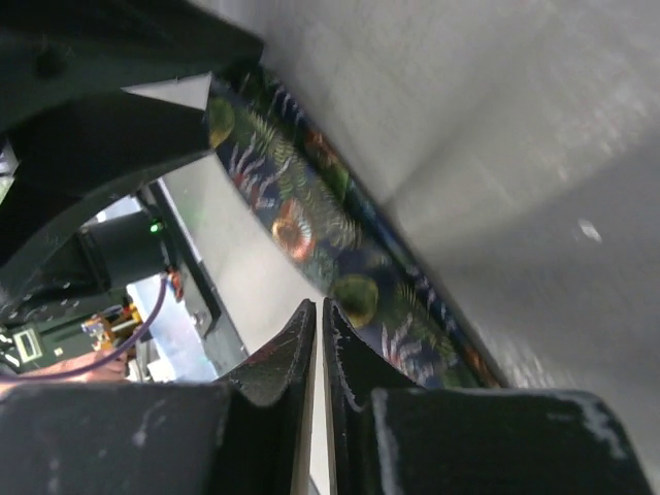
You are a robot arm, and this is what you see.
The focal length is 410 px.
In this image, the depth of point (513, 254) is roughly 0.102 metres.
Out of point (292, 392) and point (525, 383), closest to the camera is point (292, 392).
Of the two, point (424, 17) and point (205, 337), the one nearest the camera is point (424, 17).
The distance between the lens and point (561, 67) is 0.079 metres.
